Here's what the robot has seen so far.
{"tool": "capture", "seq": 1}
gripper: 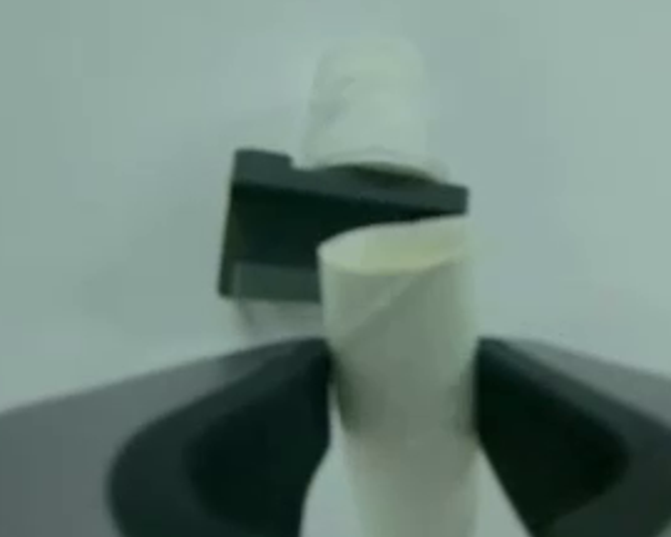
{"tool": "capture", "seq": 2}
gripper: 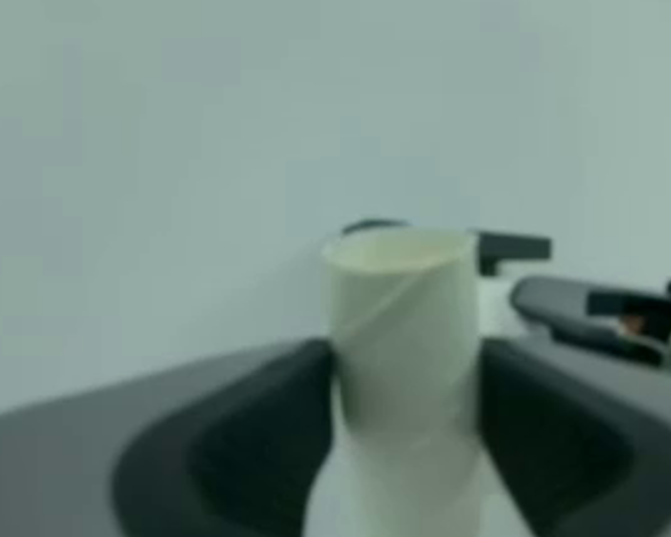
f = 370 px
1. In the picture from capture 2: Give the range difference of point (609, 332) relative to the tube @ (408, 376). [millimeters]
91 millimeters
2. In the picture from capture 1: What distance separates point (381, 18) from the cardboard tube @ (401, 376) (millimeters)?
359 millimeters
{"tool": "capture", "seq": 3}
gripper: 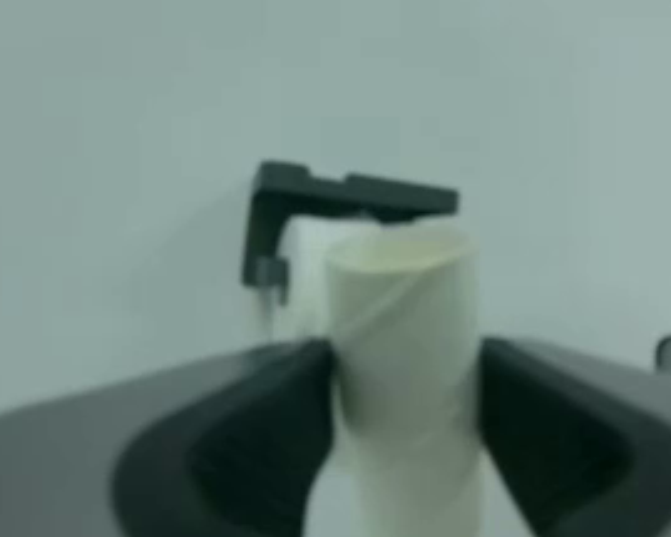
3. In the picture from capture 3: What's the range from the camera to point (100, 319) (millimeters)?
311 millimeters
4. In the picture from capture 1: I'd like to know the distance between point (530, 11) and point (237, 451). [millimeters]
573 millimeters
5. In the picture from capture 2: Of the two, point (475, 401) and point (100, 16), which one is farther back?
Point (100, 16)
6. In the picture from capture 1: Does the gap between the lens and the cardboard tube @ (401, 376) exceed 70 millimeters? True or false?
True
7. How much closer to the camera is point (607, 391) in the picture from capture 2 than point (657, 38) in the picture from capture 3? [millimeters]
500 millimeters
